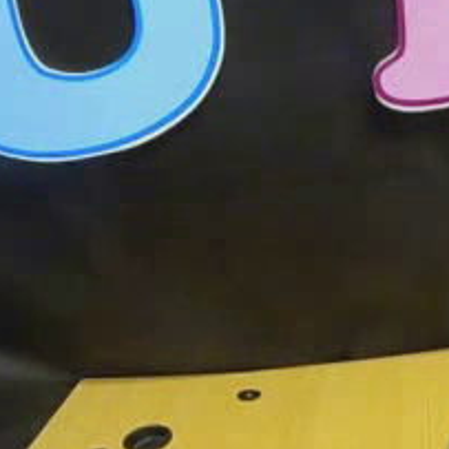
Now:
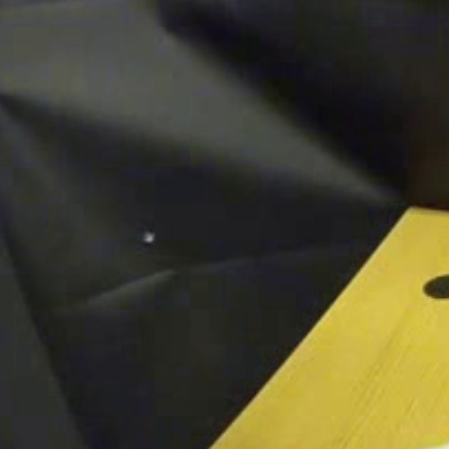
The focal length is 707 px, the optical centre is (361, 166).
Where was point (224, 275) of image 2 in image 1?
out of view
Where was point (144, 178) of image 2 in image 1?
out of view
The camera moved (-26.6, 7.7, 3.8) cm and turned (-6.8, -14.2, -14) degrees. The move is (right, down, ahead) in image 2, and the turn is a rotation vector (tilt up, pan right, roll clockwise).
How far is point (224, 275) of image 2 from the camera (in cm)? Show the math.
Match in image 1: out of view, so can't triangulate
Depth by eye ~ 79.4 cm
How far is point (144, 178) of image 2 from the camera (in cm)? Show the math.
Match in image 1: out of view, so can't triangulate
Depth by eye ~ 74.3 cm
